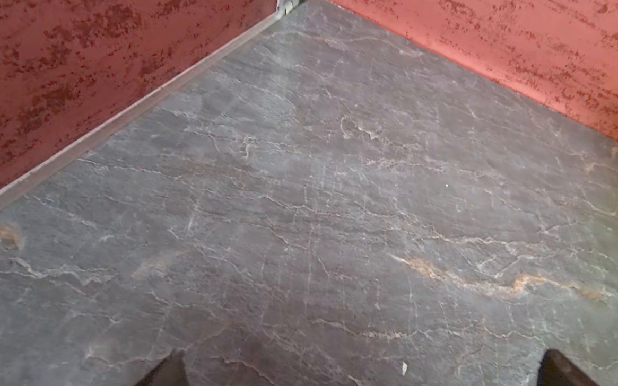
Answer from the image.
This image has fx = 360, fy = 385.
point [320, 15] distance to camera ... 43.7 centimetres
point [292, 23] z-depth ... 41.0 centimetres
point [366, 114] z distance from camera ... 33.6 centimetres
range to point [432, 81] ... 39.6 centimetres
